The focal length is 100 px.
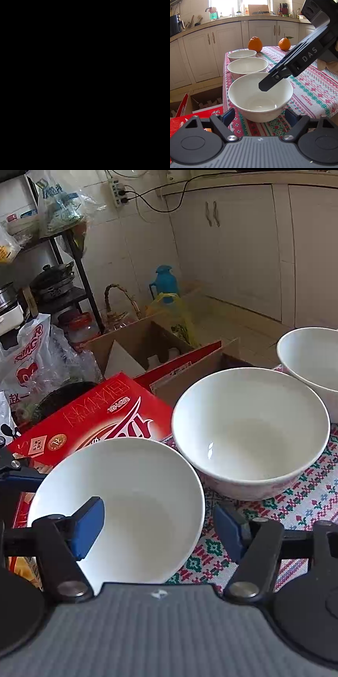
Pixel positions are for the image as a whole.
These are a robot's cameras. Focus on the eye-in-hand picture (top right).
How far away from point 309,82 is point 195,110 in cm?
66.8

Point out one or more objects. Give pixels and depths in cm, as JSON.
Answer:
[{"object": "patterned tablecloth", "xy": [319, 90], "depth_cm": 22.4}]

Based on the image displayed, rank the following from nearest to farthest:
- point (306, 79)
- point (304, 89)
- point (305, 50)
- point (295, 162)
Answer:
point (295, 162)
point (305, 50)
point (304, 89)
point (306, 79)

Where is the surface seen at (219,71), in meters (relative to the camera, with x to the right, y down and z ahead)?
(-0.468, -0.169, 1.239)

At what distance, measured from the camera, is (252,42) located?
487 millimetres

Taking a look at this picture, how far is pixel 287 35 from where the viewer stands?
1195 millimetres

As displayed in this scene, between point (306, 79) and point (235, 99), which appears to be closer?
point (235, 99)

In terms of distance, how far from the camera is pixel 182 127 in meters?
0.061

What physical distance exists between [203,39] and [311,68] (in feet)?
3.766

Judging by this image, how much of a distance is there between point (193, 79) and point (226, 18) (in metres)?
0.913

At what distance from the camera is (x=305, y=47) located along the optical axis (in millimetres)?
89

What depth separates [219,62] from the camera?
117.2 centimetres

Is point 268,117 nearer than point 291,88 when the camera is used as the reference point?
Yes

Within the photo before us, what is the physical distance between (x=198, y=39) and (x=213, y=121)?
120.4 centimetres

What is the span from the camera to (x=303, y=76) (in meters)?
0.289

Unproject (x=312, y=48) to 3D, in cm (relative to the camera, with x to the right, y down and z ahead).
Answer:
(6.4, -4.0, 8.6)

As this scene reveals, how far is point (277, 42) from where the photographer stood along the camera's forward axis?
4.029 ft

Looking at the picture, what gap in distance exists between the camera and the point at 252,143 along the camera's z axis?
0.169ft
